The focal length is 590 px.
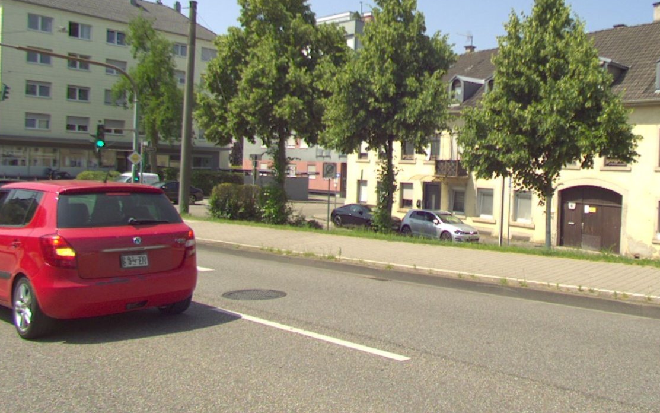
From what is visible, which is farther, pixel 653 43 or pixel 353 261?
pixel 653 43

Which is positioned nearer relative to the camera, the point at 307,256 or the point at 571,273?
the point at 571,273

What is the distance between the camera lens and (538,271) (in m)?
9.74

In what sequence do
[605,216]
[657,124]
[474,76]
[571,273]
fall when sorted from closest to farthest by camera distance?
[571,273], [657,124], [605,216], [474,76]

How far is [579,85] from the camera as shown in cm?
1400

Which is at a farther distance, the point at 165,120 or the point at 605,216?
the point at 165,120

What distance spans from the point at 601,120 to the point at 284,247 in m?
7.96

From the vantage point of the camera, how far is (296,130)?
2421 centimetres

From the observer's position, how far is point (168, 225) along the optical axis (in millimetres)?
5571

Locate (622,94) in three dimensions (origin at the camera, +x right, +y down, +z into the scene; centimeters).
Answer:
(804, -298, 1531)

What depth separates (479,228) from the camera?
30.3 meters

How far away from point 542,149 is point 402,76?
7.31 metres

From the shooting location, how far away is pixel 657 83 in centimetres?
2295

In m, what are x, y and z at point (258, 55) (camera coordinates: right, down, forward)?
(-2.97, -6.23, 25.38)

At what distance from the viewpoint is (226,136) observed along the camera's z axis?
2657cm

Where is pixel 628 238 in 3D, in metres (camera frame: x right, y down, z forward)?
(12.59, 1.37, 23.73)

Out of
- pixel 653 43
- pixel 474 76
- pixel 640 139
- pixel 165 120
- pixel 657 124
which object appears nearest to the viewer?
pixel 640 139

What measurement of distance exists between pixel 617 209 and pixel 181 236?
76.7 feet

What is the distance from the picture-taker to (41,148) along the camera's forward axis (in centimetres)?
5649

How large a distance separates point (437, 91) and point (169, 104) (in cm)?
3499

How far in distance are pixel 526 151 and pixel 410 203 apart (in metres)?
20.5

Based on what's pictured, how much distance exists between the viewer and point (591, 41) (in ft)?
45.9

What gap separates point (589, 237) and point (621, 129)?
13562 mm
